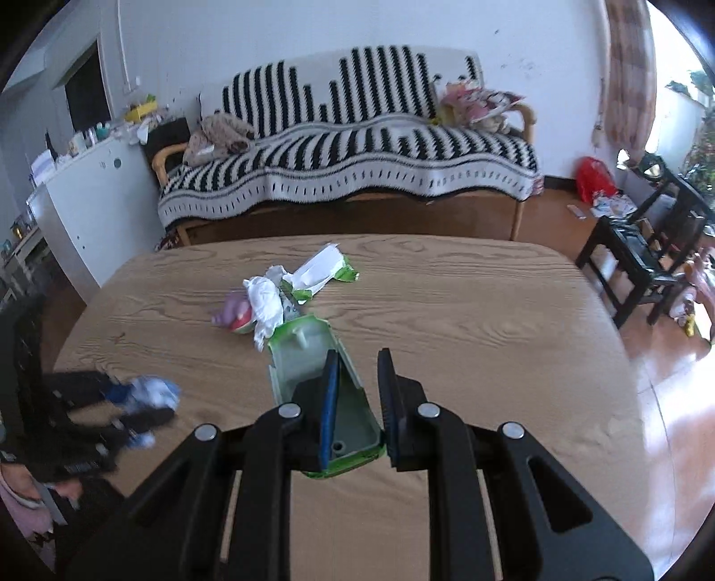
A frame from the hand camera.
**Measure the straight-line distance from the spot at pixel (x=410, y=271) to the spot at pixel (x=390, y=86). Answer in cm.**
My estimate is 125.6 centimetres.

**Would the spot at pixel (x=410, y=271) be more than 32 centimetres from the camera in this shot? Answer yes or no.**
Yes.

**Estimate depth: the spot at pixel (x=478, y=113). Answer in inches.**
The depth is 35.2 inches.

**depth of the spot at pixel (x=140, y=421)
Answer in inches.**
Roughly 5.4 inches from the viewpoint.

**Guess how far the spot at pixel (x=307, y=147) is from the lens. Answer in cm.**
Around 95.2 centimetres.

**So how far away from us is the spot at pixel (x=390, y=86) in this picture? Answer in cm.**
About 112.8 centimetres from the camera.

